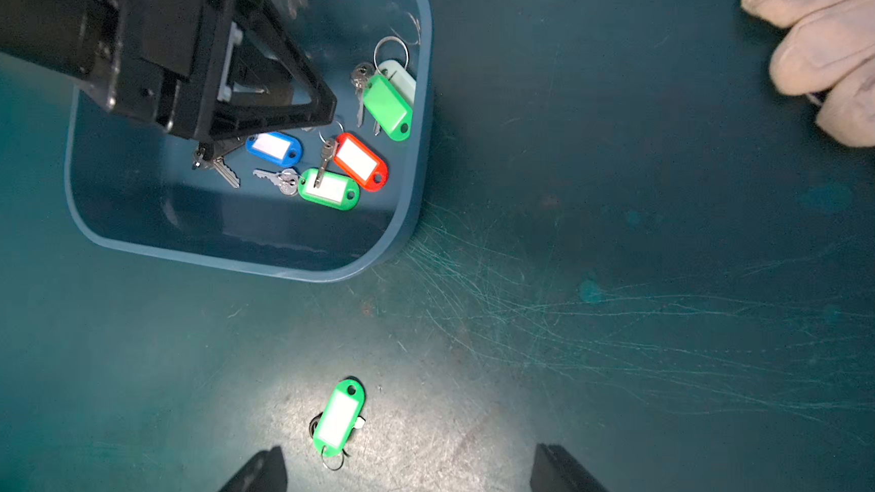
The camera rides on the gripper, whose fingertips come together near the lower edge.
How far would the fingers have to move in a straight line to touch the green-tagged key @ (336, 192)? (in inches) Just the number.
7.6
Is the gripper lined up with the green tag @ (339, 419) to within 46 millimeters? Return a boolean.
False
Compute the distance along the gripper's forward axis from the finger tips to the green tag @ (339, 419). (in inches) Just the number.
4.3
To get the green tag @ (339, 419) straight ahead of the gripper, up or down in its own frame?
down
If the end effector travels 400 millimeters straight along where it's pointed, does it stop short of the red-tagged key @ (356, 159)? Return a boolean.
False
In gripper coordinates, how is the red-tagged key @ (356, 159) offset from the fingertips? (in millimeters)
left by 37, up by 54, forward by 189
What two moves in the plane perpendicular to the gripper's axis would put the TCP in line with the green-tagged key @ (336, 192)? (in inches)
left by 2.0, up by 1.3
